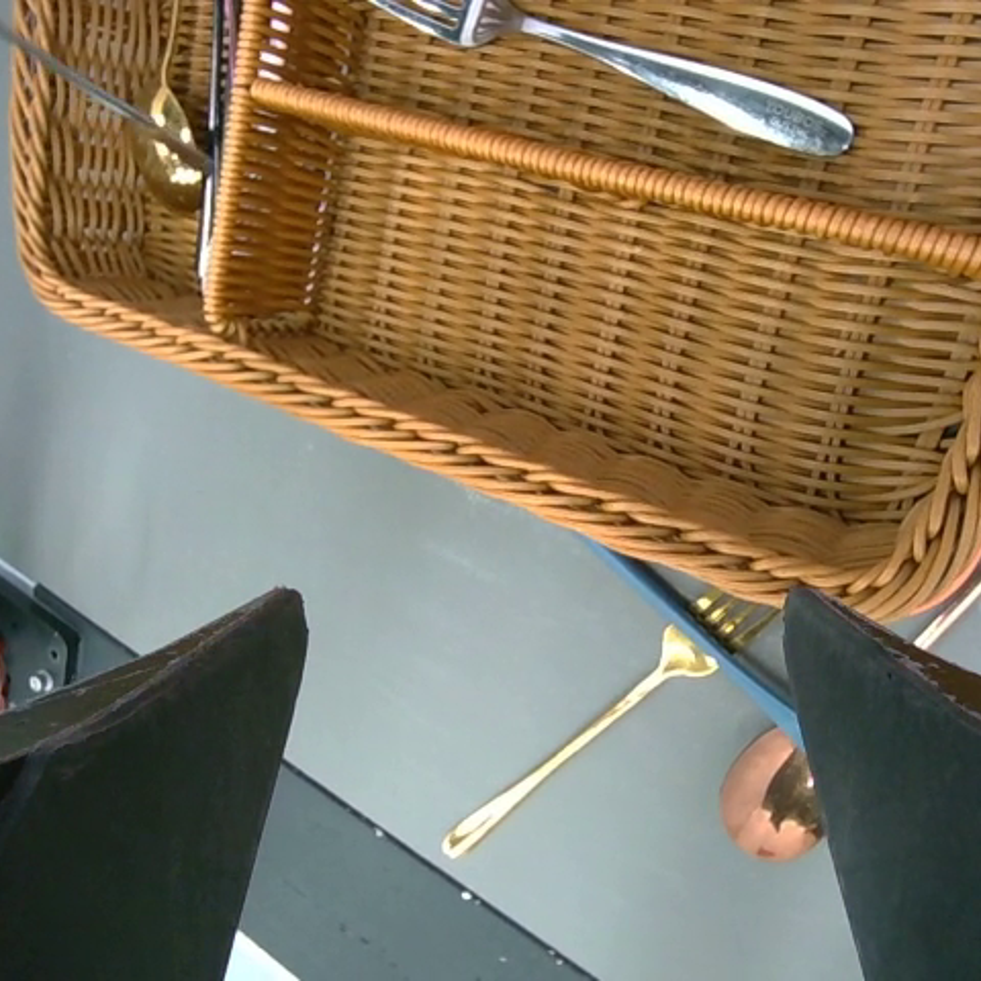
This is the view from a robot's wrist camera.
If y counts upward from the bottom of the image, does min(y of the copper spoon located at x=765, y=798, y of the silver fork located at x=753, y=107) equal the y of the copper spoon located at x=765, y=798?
yes
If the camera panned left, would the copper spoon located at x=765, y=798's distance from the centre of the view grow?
yes
